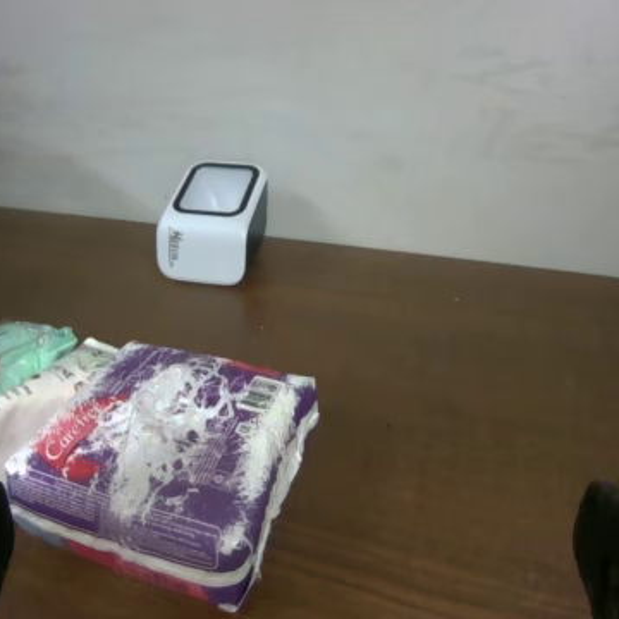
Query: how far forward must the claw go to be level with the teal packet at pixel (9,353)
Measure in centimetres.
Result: Roughly 24.3 centimetres.
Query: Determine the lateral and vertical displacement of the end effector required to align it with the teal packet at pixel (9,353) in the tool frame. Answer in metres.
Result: Go 0.181 metres left and 0.106 metres down.
